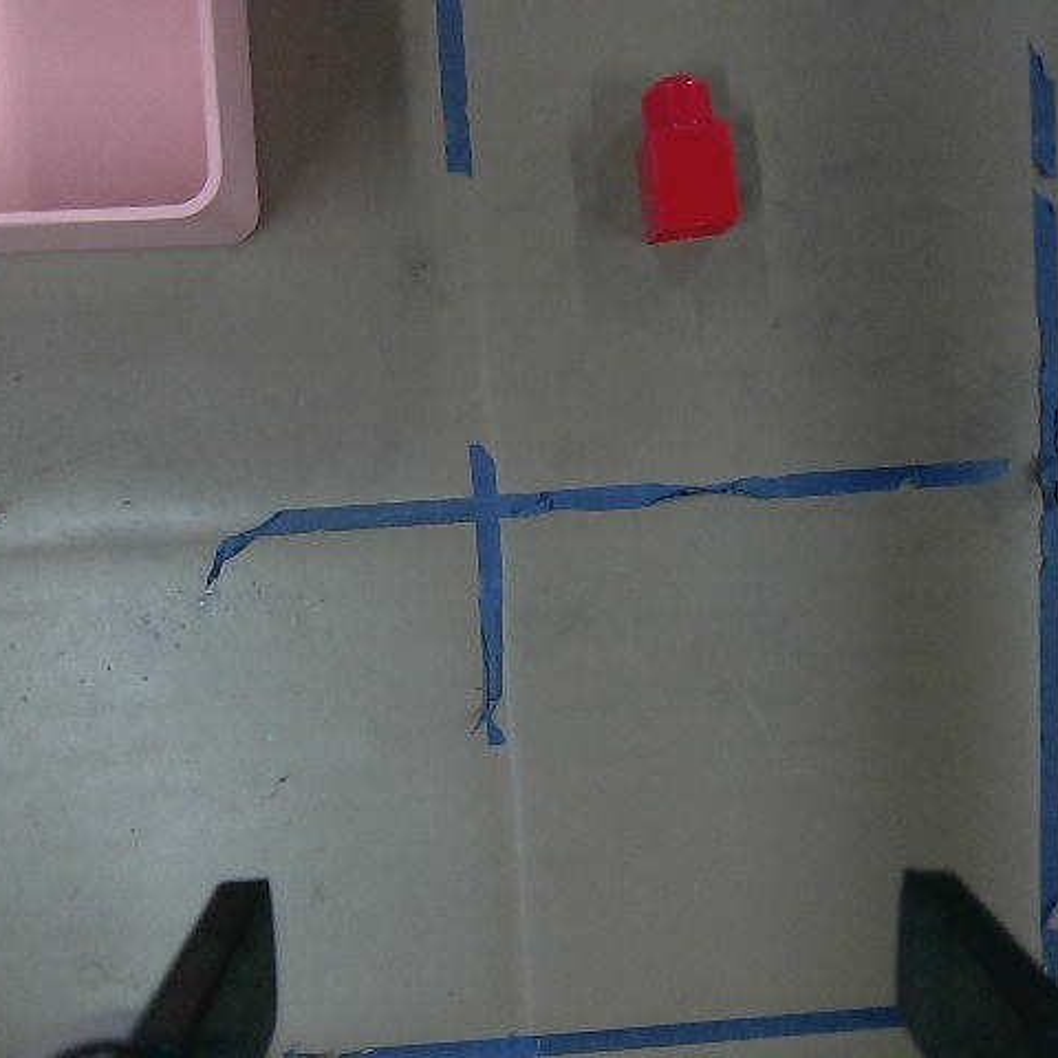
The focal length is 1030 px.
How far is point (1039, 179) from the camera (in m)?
0.418
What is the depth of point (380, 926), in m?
0.445
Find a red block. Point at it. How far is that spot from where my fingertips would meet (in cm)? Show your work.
Where the fingertips would meet: pixel (580, 898), depth ≈ 16.0 cm
Red block: pixel (688, 153), depth ≈ 38.2 cm
Ahead = object depth - fingertip depth = 38.2 - 16.0 = 22.2 cm
Right of the fingertips ≈ 5.7 cm
Down from the fingertips ≈ -19.8 cm
Total distance = √(ahead² + right² + down²) = √(22.2² + 5.7² + (-19.8)²) = 30.3 cm
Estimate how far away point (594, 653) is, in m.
0.435
